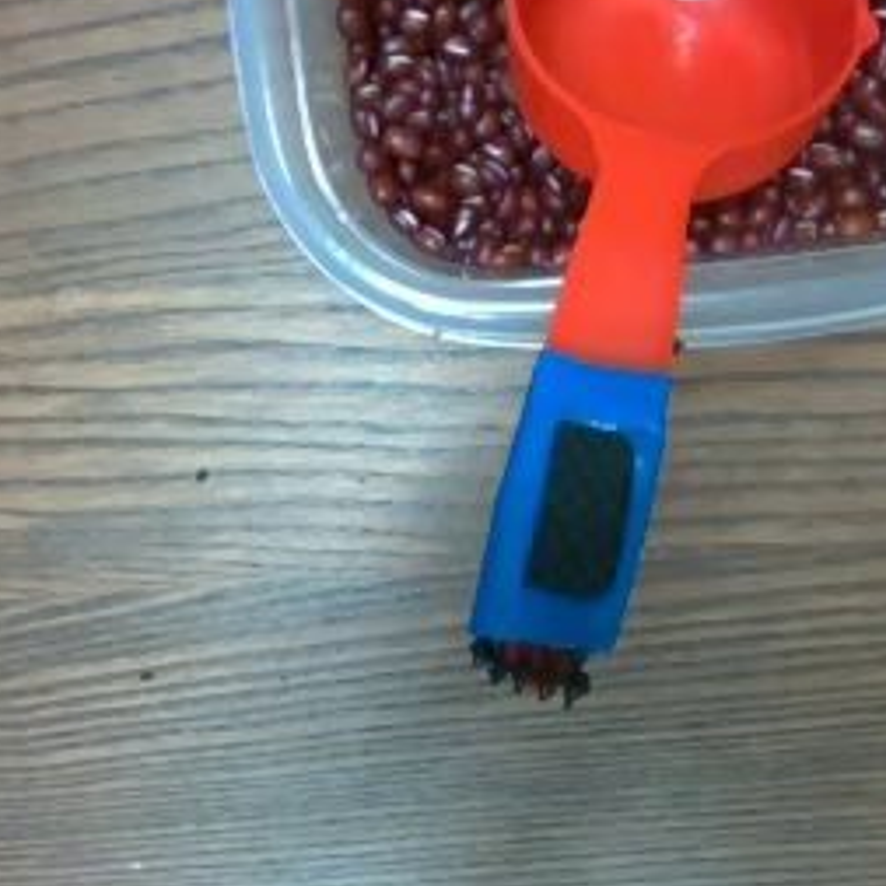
Want the blue handle farther from the image centre? Push it from which side, left or right?
A: right
B: left
B
Turning the picture 90 degrees anticlockwise into portrait, which half would hold the blue handle, the bottom or top?
A: bottom
B: top
B
